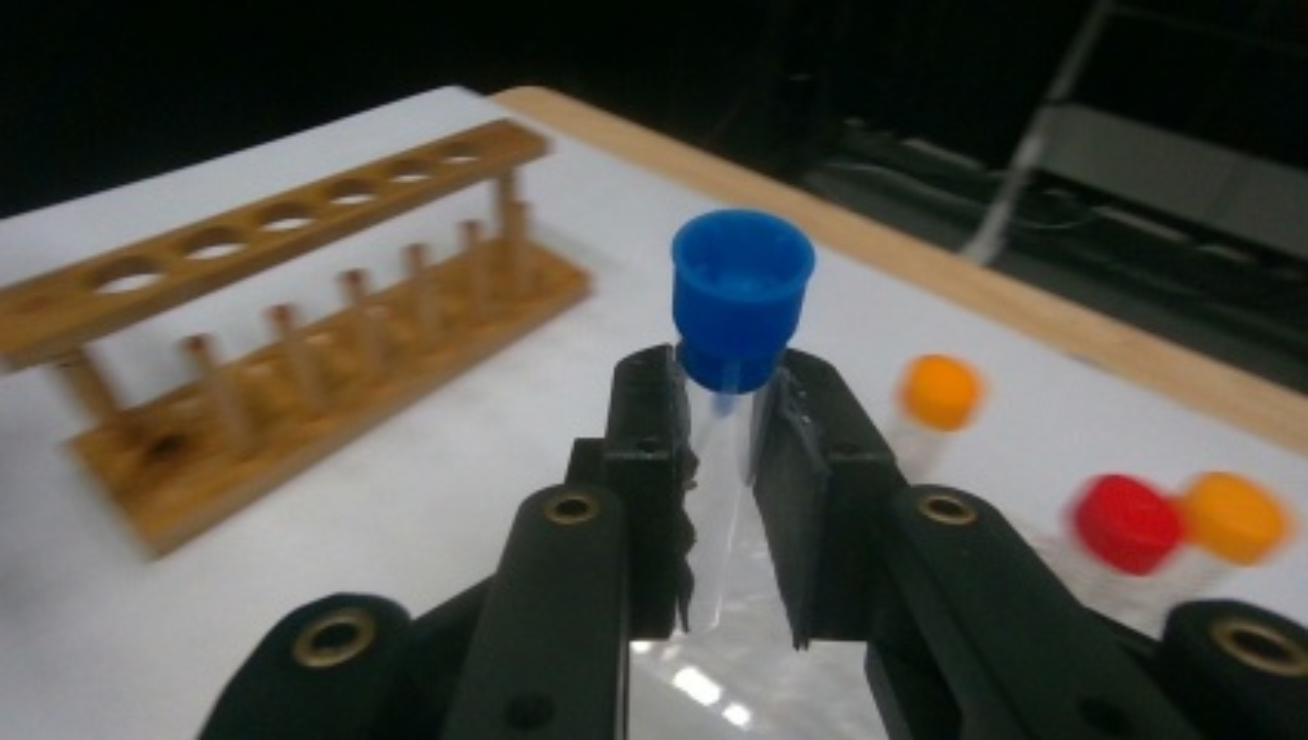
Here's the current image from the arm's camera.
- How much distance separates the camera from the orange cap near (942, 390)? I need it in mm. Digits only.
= 180
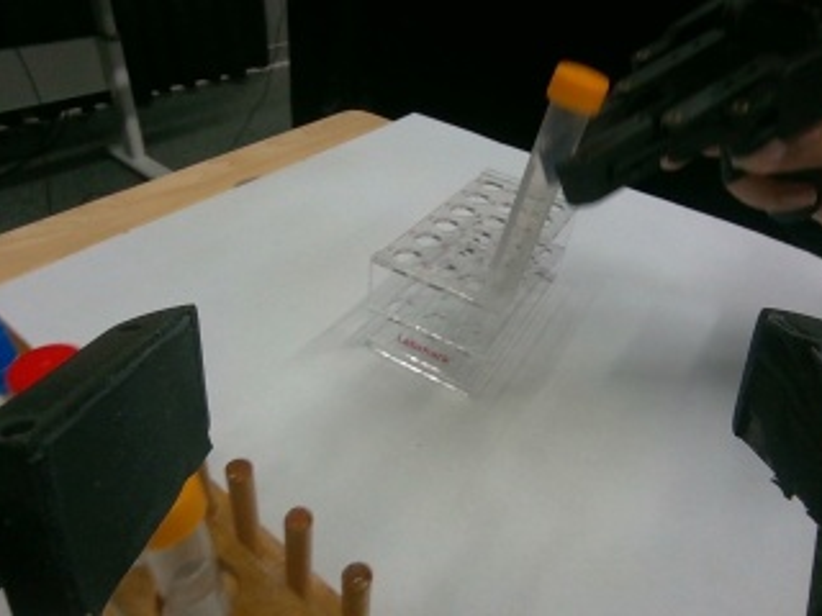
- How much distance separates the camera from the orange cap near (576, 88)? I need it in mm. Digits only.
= 204
